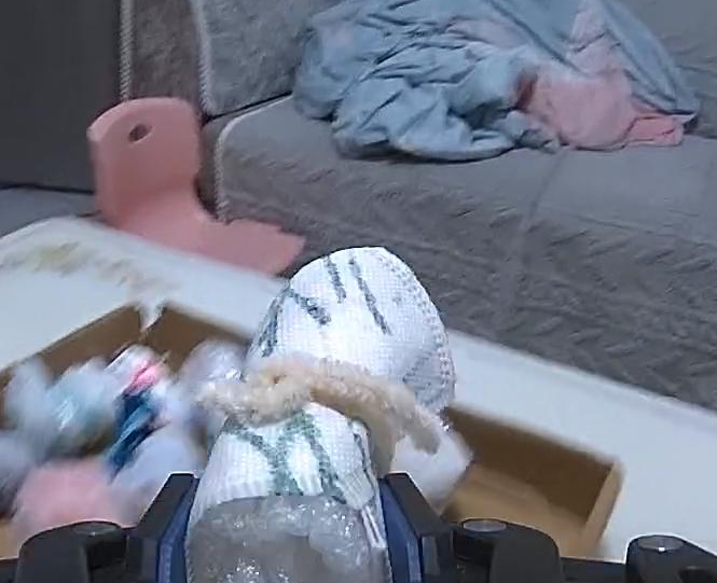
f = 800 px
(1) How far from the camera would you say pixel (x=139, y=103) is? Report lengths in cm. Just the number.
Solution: 131
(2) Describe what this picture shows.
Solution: A gripper holds a white fabric item with dark green marks and a beige tie, above a cardboard tray of soft-looking bundles, with a pink plastic seat and a grey sofa behind.
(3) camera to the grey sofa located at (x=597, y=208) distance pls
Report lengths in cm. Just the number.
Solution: 119
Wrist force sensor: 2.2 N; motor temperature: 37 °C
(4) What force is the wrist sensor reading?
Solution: 2.2 N
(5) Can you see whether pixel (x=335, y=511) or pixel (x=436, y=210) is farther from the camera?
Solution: pixel (x=436, y=210)
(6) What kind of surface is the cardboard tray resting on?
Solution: It is resting on a white tabletop.
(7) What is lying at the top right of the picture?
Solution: It is a crumpled light blue and pink cloth, perhaps a blanket.
